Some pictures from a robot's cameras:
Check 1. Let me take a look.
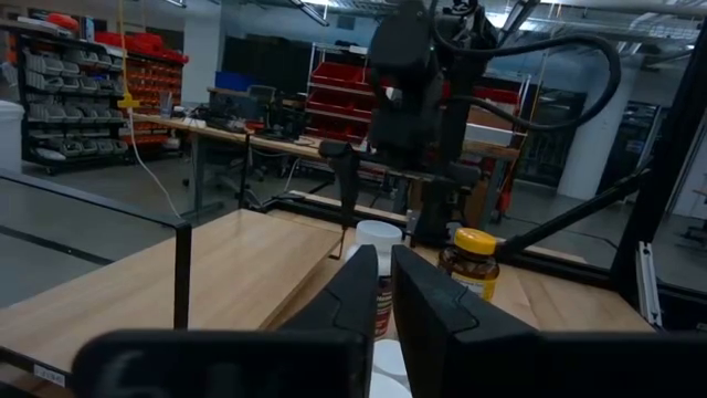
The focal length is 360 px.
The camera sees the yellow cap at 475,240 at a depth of 0.41 m.
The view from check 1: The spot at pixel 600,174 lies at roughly 4.44 m from the camera.
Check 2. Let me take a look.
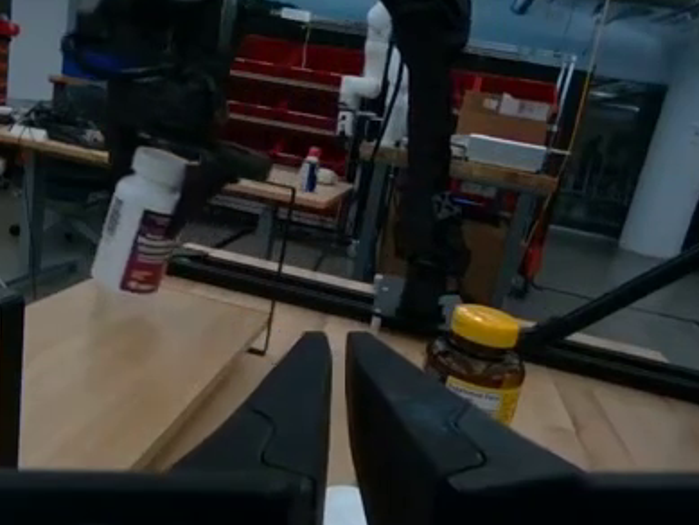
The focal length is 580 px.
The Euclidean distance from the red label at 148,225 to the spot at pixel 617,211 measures 4.85 m.
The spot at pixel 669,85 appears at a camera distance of 4.64 m.
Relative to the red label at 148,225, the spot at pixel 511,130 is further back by 2.32 m.
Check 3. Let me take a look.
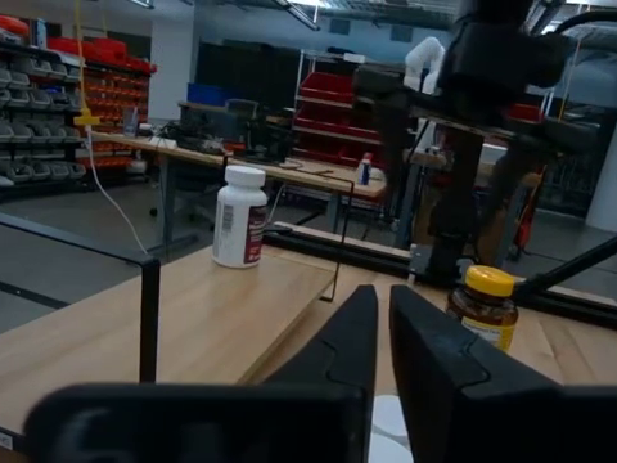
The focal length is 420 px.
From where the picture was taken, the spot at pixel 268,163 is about 2.79 m away.
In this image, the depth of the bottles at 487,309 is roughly 0.40 m.
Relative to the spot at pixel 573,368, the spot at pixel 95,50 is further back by 3.54 m.
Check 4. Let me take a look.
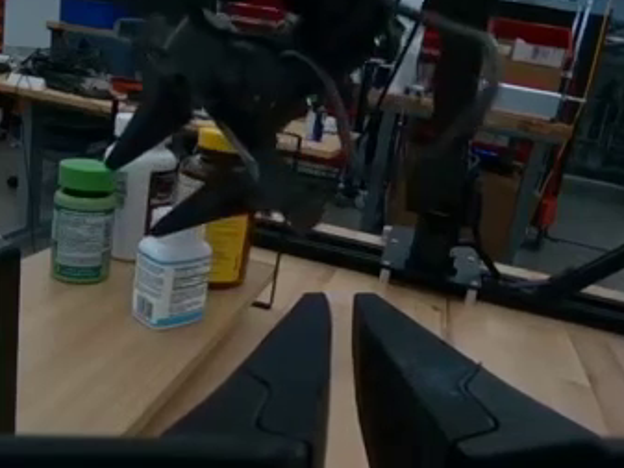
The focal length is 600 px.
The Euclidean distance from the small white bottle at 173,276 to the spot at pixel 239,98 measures 0.16 m.
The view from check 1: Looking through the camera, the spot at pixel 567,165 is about 4.53 m away.
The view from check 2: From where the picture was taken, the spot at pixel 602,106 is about 4.69 m away.
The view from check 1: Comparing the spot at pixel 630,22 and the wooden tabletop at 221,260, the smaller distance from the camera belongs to the wooden tabletop at 221,260.
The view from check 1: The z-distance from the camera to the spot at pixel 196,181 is 2.84 m.
